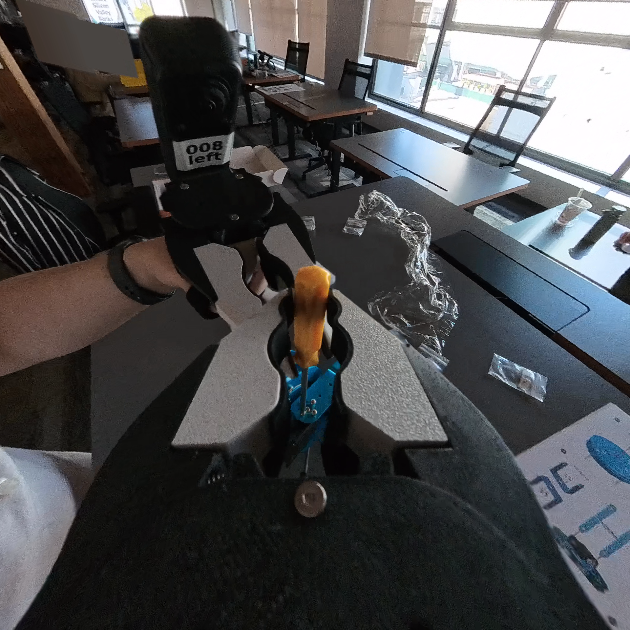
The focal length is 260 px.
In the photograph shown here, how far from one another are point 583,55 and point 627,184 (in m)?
1.188

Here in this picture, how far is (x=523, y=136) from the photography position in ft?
6.374

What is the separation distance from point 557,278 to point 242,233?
55.4 centimetres

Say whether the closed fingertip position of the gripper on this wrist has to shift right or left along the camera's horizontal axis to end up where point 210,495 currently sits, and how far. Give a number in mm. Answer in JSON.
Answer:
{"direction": "left", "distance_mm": 18}

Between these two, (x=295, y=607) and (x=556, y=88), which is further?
(x=556, y=88)

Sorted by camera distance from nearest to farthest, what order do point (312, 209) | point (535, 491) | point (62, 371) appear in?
point (535, 491) < point (312, 209) < point (62, 371)

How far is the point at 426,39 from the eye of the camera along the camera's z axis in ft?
10.886

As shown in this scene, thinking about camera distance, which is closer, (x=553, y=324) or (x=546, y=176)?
(x=553, y=324)

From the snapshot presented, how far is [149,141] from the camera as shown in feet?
6.067

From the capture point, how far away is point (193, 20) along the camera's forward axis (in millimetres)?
122

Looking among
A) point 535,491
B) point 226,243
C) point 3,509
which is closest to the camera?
point 226,243

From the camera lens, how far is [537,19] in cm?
244.8

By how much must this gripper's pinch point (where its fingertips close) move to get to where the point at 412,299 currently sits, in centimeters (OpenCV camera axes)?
(15.7, -1.2, 26.7)

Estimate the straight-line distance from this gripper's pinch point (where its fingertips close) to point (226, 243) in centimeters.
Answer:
8.2

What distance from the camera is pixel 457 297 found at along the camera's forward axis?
43.3cm

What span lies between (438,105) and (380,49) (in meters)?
1.228

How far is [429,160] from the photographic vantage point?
6.187 ft

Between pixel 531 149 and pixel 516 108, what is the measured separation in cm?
118.9

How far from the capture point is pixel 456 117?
3.409m

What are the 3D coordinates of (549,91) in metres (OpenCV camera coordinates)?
(2.278, -2.169, 2.568)

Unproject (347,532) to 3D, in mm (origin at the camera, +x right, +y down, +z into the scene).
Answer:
(6, 38, 46)

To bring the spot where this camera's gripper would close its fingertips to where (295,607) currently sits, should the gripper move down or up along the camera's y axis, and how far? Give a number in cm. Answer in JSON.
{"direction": "down", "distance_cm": 5.6}

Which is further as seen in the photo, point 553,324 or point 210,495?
point 553,324

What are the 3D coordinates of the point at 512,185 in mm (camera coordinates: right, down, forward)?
(1225, -805, 1643)

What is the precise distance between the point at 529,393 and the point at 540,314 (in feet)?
0.512

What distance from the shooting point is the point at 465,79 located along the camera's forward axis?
3.153m

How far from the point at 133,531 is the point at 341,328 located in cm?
7.8
